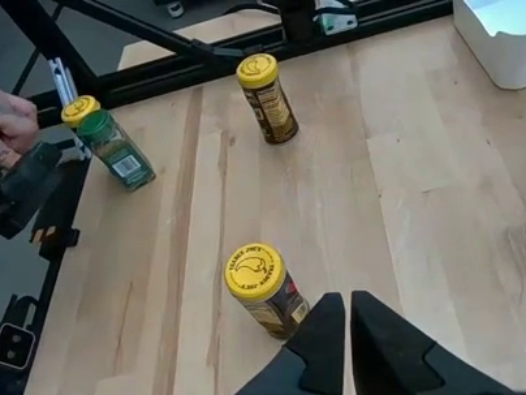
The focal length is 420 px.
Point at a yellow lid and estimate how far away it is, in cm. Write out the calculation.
Location: (254, 271)
Opposite edges: (225, 271), (283, 271)
Span in the image = 283 − 225 = 58 px
Actual span ≈ 4.8 cm
Depth = focal length × actual span / span in the image = 420 × 4.8 / 58 = 34.8 cm
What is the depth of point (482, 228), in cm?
42.4
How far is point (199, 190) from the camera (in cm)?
55.5
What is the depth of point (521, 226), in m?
0.414
